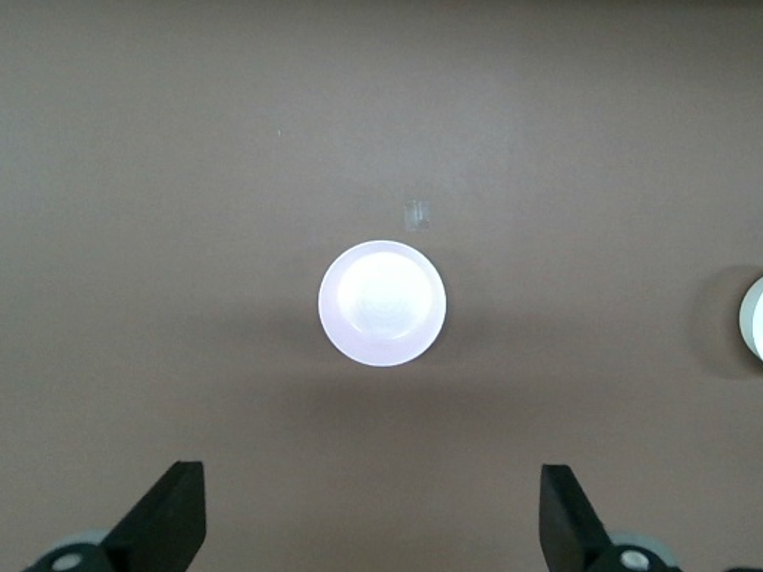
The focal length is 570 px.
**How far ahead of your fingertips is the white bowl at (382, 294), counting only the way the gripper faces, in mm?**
Close to 415 mm.

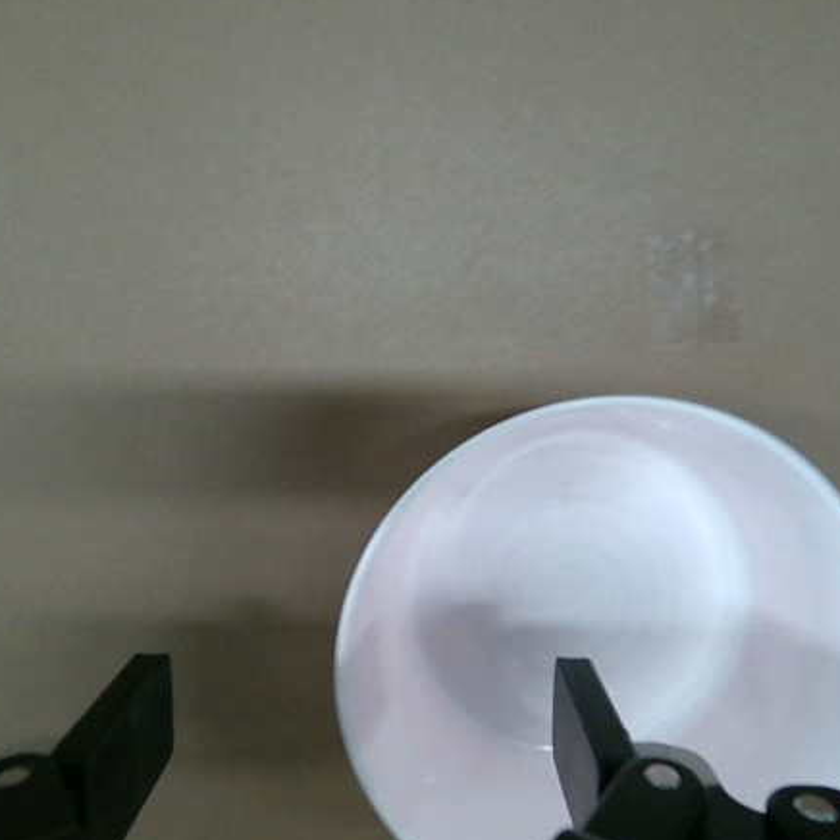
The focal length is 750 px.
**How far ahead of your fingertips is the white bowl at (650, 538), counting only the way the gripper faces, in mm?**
Close to 39 mm.

